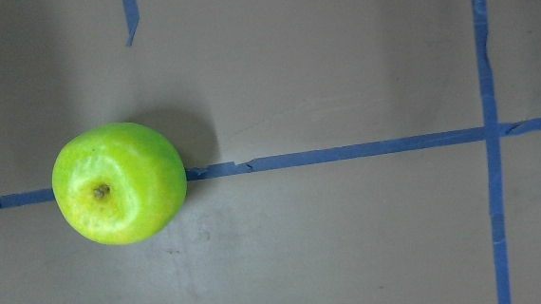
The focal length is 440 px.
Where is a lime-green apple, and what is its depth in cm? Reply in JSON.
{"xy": [119, 175], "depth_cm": 27.1}
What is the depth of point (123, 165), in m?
0.27
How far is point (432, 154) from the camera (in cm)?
32.3
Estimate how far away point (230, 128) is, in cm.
32.6
